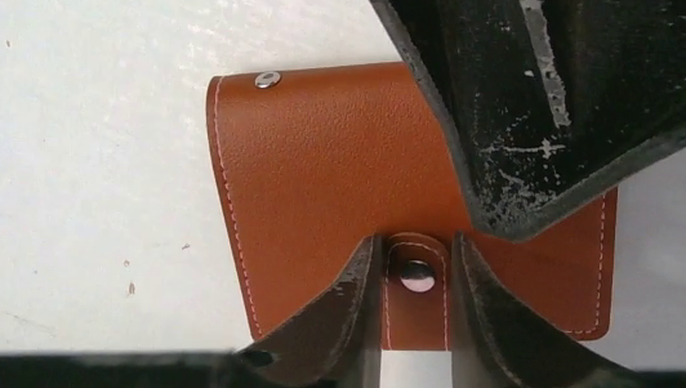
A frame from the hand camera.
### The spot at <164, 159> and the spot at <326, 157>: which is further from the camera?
The spot at <164, 159>.

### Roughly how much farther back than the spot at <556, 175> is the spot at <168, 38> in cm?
Approx. 7.1 centimeters.

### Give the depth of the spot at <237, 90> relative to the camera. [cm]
Approx. 14.5 centimeters.

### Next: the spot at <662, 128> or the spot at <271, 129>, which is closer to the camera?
The spot at <662, 128>.

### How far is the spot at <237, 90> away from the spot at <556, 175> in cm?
Approx. 8.7 centimeters.

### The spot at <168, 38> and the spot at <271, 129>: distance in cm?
Approx. 4.3 centimeters.

